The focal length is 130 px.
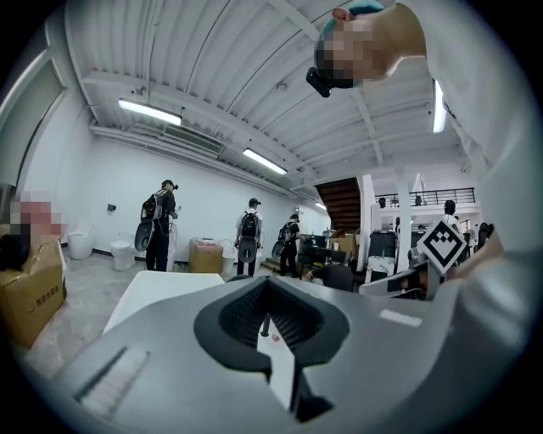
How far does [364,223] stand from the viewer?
2.621m

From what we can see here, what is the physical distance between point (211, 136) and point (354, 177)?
3615 mm

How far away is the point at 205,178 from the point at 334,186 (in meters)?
3.741

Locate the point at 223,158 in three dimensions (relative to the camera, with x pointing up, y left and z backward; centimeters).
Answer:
(157.3, 127.2, -329.2)

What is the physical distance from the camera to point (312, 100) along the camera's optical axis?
144.7cm

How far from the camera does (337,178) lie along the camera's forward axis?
3.149 m

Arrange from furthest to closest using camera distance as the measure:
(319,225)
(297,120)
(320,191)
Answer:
(319,225)
(320,191)
(297,120)

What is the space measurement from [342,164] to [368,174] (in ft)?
2.331

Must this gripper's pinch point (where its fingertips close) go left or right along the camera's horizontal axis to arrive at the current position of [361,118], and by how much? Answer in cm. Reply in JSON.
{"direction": "right", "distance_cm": 148.4}

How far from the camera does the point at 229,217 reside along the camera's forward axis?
11.640ft

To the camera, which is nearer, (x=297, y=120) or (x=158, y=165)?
(x=297, y=120)

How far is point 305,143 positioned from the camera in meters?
2.444

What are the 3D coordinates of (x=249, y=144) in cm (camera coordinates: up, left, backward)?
(157.3, 43.4, -265.0)

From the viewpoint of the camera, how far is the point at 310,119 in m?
1.806

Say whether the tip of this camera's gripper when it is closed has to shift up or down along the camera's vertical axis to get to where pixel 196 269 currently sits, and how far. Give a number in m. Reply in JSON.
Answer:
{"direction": "down", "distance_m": 0.999}

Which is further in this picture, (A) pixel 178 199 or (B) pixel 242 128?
(A) pixel 178 199

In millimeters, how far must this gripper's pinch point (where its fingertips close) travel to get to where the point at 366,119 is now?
2346

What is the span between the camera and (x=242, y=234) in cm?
231.0

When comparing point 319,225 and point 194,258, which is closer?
point 194,258

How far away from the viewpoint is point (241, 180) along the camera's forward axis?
3.713 m

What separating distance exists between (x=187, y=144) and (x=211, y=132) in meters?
0.605

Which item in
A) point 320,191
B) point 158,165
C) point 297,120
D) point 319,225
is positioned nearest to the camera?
point 297,120

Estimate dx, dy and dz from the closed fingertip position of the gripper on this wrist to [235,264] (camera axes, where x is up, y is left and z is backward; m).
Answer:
(-1.328, 0.942, -3.237)

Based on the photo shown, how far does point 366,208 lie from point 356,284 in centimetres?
192.2

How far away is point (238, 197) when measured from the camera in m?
3.753

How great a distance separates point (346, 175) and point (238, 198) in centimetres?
306.0

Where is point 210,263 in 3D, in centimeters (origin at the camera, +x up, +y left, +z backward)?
(-97.9, 116.3, -233.3)
